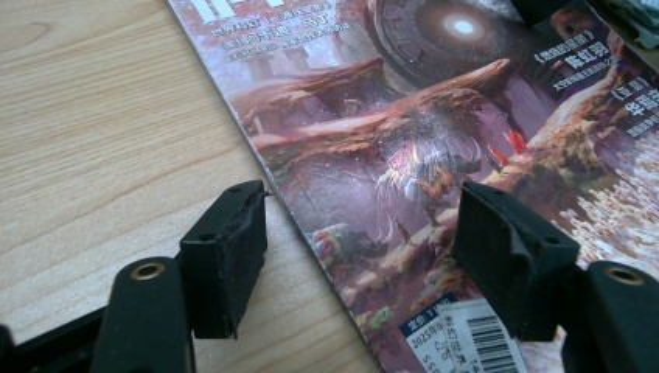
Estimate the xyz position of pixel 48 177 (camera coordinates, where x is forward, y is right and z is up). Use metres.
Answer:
(0.109, -0.091, 0.003)

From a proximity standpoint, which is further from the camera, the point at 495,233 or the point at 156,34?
the point at 156,34

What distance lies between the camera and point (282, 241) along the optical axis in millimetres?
107

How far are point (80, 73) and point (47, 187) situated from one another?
52 mm

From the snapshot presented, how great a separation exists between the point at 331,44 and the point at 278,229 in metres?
0.09

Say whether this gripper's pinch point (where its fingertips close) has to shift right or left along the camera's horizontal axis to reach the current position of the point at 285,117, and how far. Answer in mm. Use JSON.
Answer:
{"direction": "left", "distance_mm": 27}

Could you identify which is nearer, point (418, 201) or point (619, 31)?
point (418, 201)

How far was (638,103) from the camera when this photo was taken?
150 millimetres

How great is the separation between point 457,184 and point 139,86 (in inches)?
4.95

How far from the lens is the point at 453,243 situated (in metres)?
0.10

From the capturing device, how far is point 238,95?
0.13 metres

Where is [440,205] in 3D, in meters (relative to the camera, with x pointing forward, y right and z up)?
(0.103, 0.034, -0.006)

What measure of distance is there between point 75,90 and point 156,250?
0.08 m

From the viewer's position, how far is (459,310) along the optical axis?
0.09 metres

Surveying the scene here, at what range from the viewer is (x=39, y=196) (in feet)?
0.35

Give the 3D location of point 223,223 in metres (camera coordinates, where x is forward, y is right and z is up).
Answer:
(0.070, -0.022, -0.008)

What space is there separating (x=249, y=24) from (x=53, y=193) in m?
0.10

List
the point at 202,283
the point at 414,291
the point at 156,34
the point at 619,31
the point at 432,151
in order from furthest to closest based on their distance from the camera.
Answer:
the point at 619,31
the point at 156,34
the point at 432,151
the point at 414,291
the point at 202,283

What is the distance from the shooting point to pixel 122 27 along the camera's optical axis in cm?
14.9

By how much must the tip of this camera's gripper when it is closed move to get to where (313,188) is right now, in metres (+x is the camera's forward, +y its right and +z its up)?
(0.002, -0.016, 0.006)

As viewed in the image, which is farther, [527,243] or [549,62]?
[549,62]

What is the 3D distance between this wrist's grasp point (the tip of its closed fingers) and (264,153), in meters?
0.04

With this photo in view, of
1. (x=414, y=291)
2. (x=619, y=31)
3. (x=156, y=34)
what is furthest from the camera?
(x=619, y=31)

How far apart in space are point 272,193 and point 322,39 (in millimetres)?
81

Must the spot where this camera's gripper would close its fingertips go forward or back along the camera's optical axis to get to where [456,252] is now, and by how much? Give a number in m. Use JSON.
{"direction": "back", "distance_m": 0.019}

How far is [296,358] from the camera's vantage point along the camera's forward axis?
91 millimetres

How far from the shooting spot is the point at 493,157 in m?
0.12
